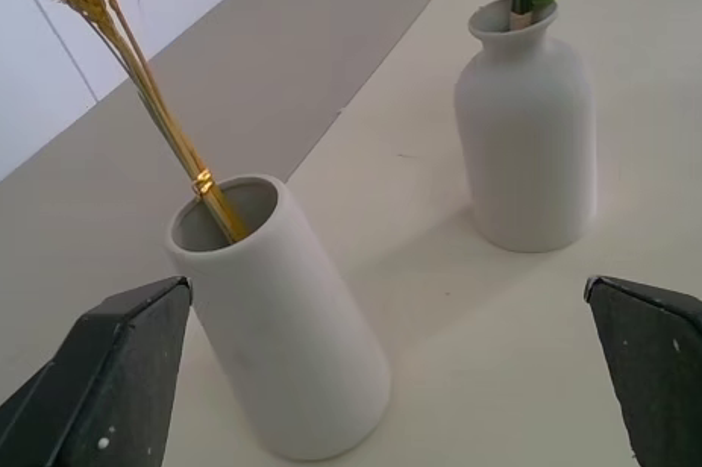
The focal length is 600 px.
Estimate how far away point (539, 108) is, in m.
0.31
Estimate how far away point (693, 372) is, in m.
0.07
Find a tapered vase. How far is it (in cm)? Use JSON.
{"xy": [278, 320], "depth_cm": 24.8}
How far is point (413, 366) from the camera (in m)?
0.33
